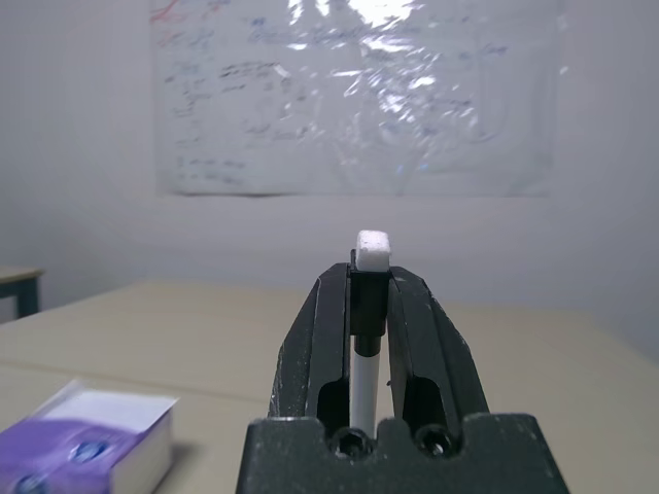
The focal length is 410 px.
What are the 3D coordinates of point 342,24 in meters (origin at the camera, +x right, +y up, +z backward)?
(0.057, 0.767, -1.391)

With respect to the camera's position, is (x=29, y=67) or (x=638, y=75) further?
(x=29, y=67)

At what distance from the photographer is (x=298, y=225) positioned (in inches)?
59.89

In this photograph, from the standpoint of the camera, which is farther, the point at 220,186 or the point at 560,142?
the point at 220,186

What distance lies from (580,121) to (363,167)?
70.3 centimetres

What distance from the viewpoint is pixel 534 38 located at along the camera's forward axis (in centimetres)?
127.8

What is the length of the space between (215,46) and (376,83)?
2.030 ft

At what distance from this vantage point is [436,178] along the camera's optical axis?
1.40m

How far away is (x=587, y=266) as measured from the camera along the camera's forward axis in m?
1.33

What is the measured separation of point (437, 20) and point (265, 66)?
0.61 meters

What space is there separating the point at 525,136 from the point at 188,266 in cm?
132.5

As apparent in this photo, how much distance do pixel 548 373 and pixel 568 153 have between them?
0.95 meters

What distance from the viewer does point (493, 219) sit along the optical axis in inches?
54.11

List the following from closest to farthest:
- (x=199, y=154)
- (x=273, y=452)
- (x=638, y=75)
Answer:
(x=273, y=452) → (x=638, y=75) → (x=199, y=154)

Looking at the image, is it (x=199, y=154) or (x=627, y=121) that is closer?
(x=627, y=121)

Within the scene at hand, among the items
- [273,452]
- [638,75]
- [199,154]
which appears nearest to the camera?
[273,452]

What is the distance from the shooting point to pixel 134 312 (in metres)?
0.92

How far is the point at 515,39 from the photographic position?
50.80 inches

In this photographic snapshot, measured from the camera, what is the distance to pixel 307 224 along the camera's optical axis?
4.965 feet

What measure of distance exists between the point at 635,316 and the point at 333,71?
1.30 meters

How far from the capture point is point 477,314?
37.99 inches

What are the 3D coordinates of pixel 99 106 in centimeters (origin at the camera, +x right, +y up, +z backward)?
(-92.3, 57.2, -164.0)

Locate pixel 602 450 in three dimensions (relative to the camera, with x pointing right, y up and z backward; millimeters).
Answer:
(297, -218, -432)
